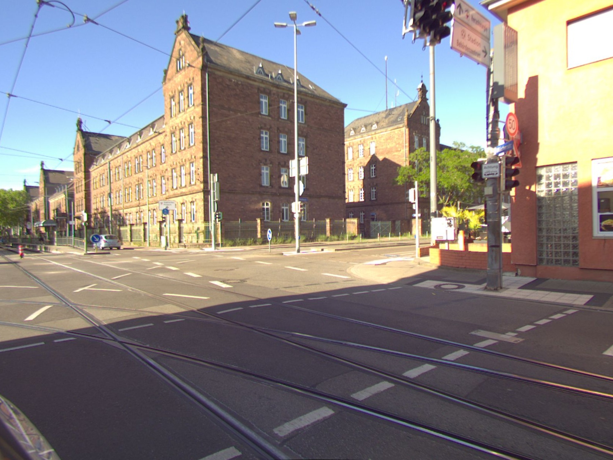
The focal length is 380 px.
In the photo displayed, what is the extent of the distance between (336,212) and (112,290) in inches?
1568

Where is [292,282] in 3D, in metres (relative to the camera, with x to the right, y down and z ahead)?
(-0.42, 1.50, 11.22)

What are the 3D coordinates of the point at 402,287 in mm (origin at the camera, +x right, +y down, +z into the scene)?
(2627, 1528, 10400)

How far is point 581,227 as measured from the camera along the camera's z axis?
923 centimetres

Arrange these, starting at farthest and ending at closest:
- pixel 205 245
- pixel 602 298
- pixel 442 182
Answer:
1. pixel 442 182
2. pixel 205 245
3. pixel 602 298

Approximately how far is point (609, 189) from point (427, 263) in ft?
19.6

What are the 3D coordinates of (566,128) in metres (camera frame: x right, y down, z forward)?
(6.58, -2.50, 9.47)

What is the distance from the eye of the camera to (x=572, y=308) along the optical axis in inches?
280

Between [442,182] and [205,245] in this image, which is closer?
[205,245]

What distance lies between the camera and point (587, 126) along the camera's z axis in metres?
9.12

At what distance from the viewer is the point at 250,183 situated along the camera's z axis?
4041cm

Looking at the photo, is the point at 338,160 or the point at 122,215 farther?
the point at 122,215

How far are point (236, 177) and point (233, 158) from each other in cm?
191

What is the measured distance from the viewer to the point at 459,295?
8.78 metres

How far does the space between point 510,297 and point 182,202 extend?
36.8m

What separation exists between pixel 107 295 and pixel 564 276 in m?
11.4

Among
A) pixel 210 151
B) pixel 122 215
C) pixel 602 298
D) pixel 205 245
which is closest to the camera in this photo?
pixel 602 298

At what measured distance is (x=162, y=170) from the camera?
158 ft

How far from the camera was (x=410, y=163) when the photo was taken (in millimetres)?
59597

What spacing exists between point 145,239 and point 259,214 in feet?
45.4

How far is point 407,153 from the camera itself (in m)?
59.4

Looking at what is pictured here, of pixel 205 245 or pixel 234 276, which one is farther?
pixel 205 245

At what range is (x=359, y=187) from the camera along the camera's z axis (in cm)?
6688
